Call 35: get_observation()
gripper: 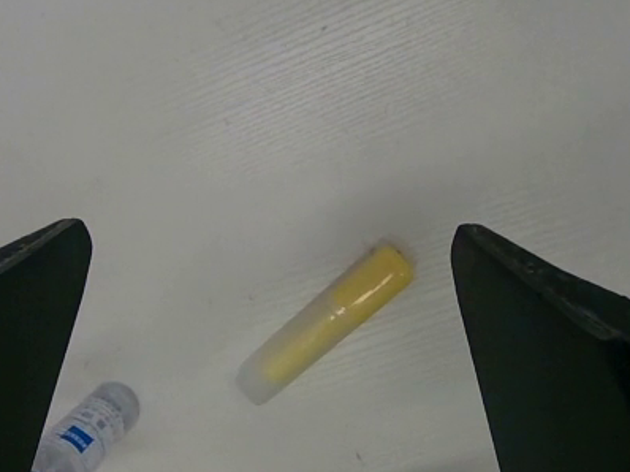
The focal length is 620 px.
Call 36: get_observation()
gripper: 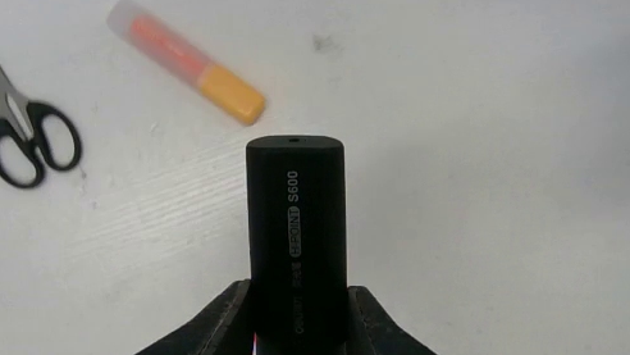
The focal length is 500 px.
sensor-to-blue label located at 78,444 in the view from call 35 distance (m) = 0.309
